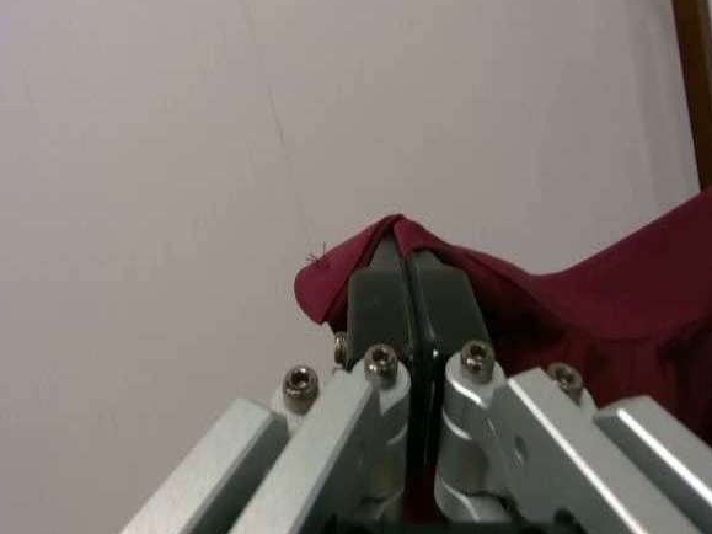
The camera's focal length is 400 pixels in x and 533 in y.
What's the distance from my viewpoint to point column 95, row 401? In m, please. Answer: approximately 0.612 m
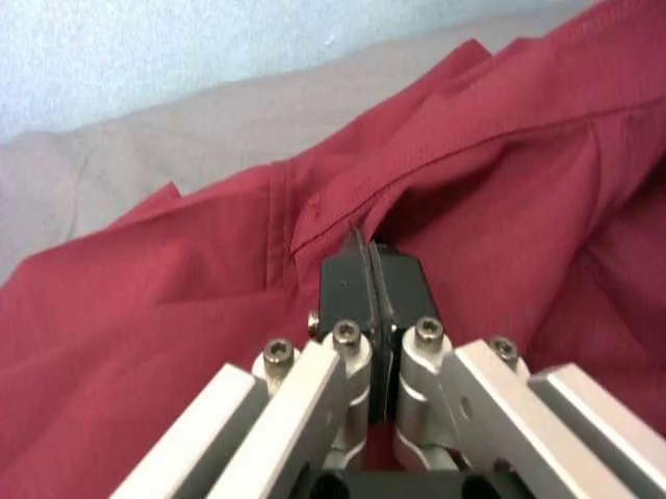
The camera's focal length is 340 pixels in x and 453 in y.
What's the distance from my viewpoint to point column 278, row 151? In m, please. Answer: approximately 0.293 m
